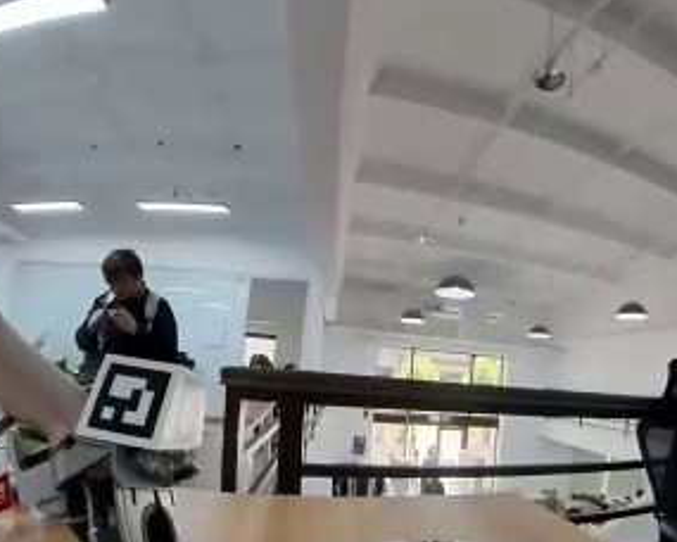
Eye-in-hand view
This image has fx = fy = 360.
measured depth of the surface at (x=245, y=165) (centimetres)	541
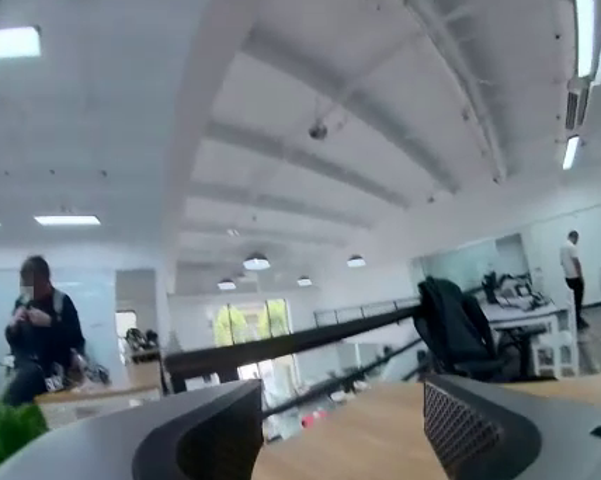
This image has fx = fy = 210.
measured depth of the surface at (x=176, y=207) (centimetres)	207
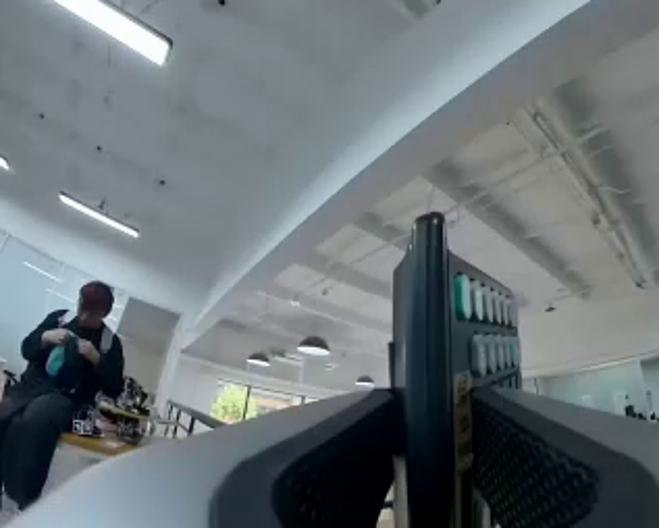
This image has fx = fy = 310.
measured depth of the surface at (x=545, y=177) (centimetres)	293
